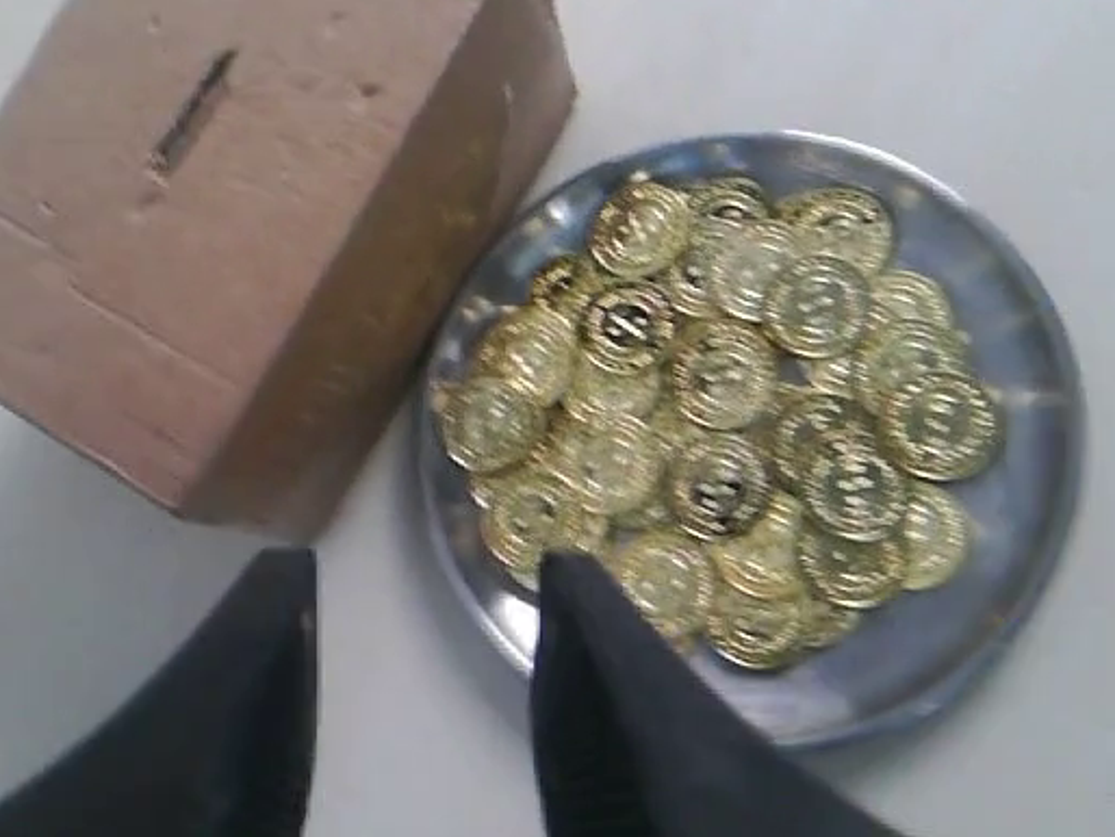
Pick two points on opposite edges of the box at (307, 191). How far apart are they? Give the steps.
Physical span: about 15.4 cm
Endpoints: (49, 32), (457, 283)
Span in the image = sqrt((457 - 49)^2 + (283 - 32)^2) = 479 px
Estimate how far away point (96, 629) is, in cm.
40.3
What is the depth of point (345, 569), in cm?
38.0
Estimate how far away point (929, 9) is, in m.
0.364
